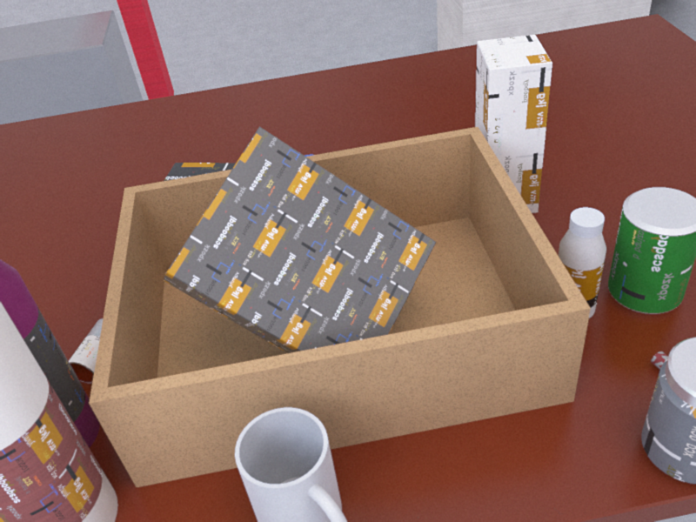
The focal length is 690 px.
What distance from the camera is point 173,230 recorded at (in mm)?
786

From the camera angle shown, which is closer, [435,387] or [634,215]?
[435,387]

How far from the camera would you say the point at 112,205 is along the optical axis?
94.8cm

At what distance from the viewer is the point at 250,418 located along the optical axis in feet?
1.867

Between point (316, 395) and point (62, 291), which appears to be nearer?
point (316, 395)

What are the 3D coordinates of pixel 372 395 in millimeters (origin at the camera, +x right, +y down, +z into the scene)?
(21, 113, 575)

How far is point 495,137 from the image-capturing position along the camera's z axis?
0.768m

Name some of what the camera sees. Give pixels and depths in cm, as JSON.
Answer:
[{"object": "bottle", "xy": [585, 252], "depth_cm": 64.4}, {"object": "can", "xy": [653, 250], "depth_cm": 64.2}, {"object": "box", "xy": [515, 108], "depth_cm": 74.5}]

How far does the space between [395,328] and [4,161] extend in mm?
724

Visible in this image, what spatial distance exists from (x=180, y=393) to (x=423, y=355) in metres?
0.194

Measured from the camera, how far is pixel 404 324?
71.6cm

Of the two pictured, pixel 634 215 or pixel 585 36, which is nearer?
pixel 634 215

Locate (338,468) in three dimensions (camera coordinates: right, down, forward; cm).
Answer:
(-0.8, 18.1, 59.9)

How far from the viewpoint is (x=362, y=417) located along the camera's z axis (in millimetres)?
592

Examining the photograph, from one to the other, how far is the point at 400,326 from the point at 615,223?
300mm

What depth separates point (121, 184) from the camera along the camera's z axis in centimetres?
98.6

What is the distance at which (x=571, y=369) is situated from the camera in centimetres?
59.5

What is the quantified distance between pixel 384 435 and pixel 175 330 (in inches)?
10.61
